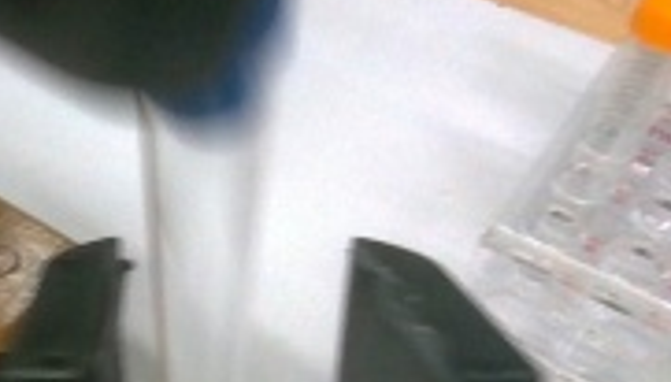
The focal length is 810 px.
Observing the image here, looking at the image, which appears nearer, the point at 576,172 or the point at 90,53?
the point at 90,53

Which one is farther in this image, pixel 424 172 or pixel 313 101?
pixel 313 101

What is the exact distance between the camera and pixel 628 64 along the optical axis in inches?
12.61

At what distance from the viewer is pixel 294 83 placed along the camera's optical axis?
1.338 ft

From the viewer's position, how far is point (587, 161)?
28.0 cm

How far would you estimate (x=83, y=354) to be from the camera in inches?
2.93

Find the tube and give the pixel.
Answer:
(198, 298)

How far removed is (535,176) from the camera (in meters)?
0.27

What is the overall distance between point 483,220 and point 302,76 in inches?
4.69

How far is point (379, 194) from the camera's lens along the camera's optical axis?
1.180 feet

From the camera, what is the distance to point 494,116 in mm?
406

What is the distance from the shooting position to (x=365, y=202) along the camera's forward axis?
1.164 feet

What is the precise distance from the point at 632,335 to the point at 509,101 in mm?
187

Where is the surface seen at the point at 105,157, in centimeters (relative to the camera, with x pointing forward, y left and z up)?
(35.4, 10.3, 1.6)

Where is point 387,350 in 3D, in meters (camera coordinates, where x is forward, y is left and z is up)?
(0.093, -0.006, -0.018)

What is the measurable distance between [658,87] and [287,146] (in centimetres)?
15.9

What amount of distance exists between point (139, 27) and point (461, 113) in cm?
34.8
